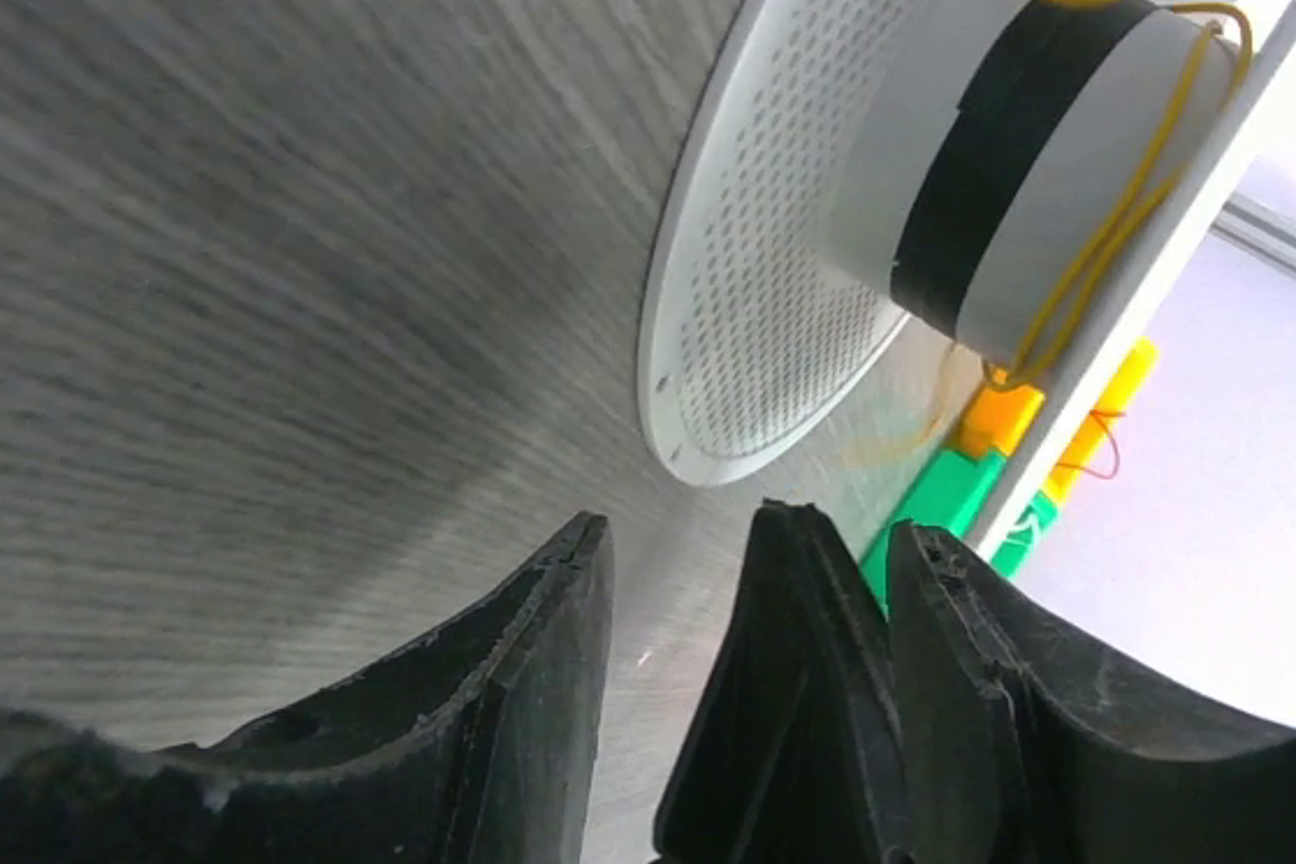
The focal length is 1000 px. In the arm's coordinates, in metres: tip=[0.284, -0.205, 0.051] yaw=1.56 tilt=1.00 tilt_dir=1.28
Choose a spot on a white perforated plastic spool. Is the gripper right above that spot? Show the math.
White perforated plastic spool: pixel (766, 330)
Spot straight below the gripper: (557, 405)
Gap right in the picture ≈ 0.052 m
Gap up in the picture ≈ -0.044 m (measured in the arm's xy plane; from this camera angle, the point appears above the landing spot)
Picture right, in the arm's axes = (cos(yaw), sin(yaw)) = (cos(1.56), sin(1.56)) = (0.011, 1.000)
Picture up, in the arm's axes = (-sin(yaw), cos(yaw)) = (-1.000, 0.011)
Move = gap right * picture right + gap up * picture up = 0.052 * (0.011, 1.000) + (-0.044) * (-1.000, 0.011) = (0.045, 0.052) m
New position = tip + move = (0.284, -0.205) + (0.045, 0.052) = (0.329, -0.153) m
Distance to move = sqrt(0.045^2 + 0.052^2) = 0.069 m
Lined up (within 0.02 m)? 0.069 >= 0.02, so no
